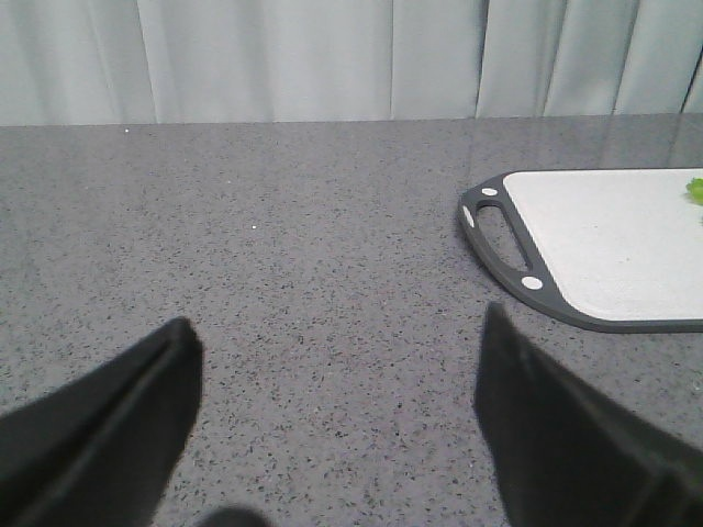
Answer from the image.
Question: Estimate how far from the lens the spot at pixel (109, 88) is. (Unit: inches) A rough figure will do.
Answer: 28

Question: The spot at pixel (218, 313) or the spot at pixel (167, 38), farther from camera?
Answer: spot at pixel (167, 38)

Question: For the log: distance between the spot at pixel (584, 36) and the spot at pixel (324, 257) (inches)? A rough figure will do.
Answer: 19

